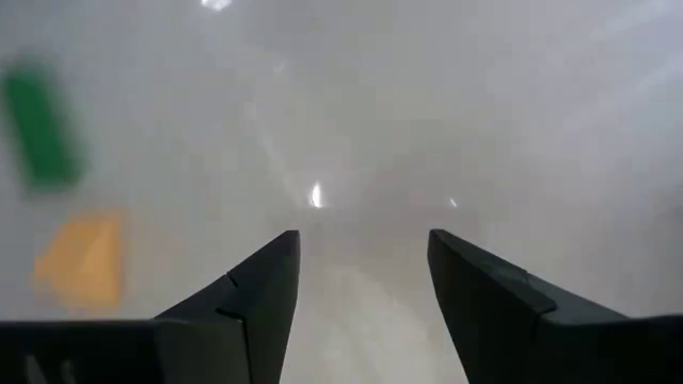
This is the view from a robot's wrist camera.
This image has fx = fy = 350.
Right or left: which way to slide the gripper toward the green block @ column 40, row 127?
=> left
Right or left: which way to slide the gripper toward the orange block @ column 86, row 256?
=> left
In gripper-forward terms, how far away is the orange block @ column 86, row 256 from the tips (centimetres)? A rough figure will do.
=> approx. 9 centimetres
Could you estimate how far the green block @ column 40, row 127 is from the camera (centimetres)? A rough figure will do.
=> approx. 23 centimetres
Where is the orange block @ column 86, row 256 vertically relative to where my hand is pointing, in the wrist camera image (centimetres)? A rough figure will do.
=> down by 6 centimetres
